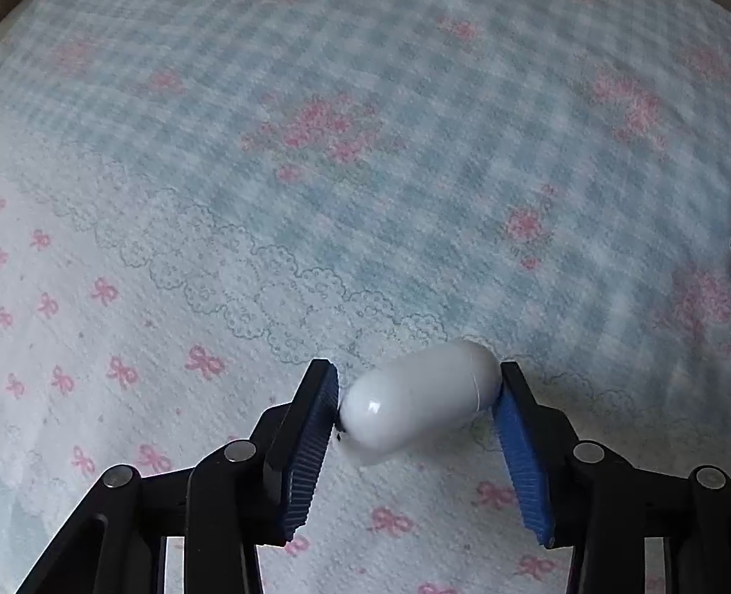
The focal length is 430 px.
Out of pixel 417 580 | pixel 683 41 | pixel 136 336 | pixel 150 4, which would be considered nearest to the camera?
pixel 417 580

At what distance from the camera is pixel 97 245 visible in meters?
0.173

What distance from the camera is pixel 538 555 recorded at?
0.445ft

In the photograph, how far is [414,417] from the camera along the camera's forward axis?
0.324 ft

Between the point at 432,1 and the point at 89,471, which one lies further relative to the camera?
the point at 432,1

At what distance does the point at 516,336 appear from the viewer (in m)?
0.155

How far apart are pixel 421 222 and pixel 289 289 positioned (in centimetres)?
5.8

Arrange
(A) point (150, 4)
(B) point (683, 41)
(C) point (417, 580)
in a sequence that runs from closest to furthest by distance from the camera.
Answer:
(C) point (417, 580)
(B) point (683, 41)
(A) point (150, 4)

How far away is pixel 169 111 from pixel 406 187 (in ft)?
0.423

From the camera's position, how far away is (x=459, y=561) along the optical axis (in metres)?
0.138

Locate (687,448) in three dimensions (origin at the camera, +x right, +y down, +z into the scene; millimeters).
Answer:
(136, 70, 138)

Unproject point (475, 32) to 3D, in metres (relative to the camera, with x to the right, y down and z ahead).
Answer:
(0.054, -0.137, 0.185)

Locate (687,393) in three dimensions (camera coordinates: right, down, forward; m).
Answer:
(0.138, 0.046, 0.144)

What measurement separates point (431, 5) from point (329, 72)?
7.3 centimetres

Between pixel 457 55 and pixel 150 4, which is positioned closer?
pixel 457 55

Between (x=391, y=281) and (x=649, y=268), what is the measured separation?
113 millimetres

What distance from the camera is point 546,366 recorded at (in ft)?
0.500

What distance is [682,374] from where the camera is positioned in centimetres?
14.6

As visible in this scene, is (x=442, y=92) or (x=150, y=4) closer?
(x=442, y=92)

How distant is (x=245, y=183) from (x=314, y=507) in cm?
13.3

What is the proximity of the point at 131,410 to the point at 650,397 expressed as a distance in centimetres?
21.4

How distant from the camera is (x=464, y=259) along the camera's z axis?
6.38 inches

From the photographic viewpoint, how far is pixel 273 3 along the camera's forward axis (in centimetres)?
20.1
